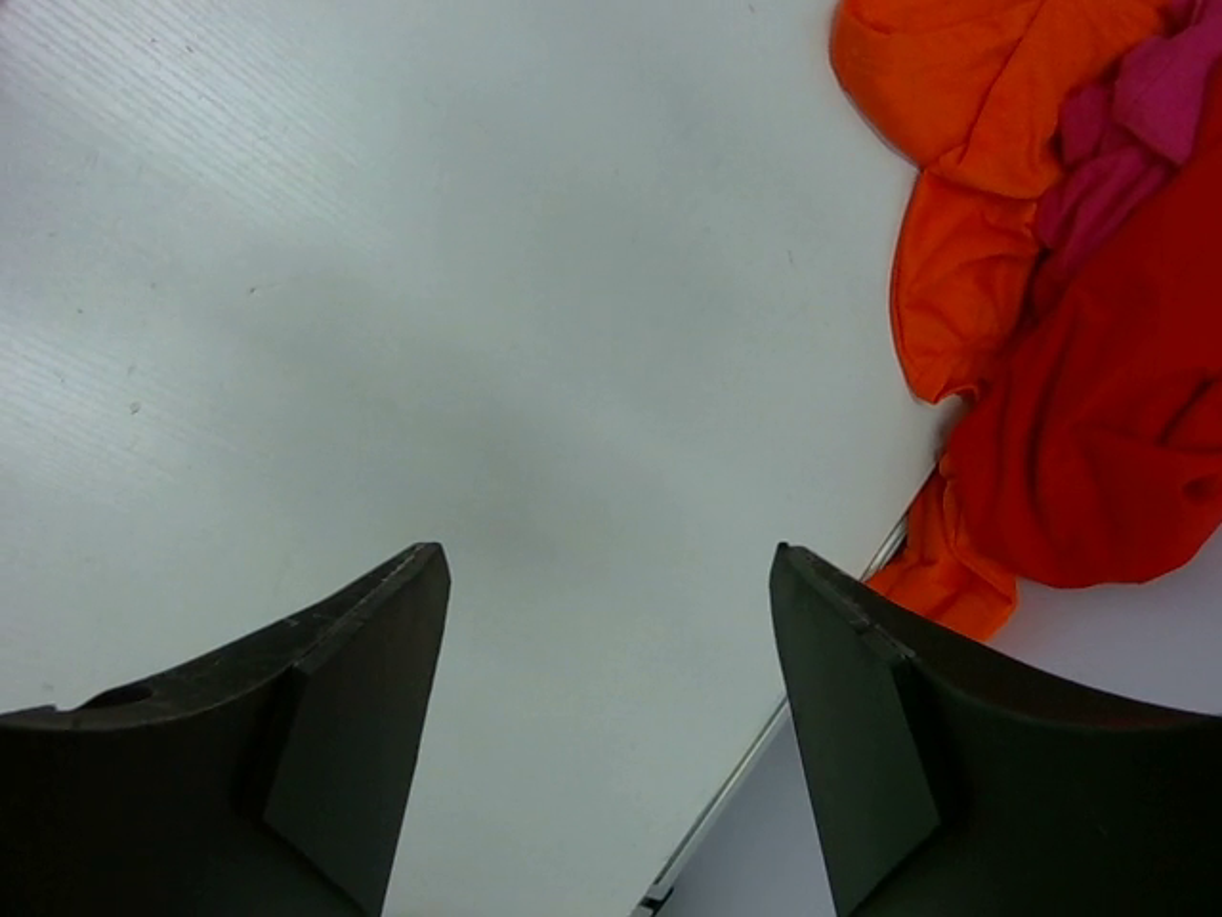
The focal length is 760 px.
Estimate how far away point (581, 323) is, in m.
0.369
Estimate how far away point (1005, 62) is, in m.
0.406
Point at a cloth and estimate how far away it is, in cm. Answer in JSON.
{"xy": [1131, 123], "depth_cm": 37.5}
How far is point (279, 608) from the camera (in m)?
0.350
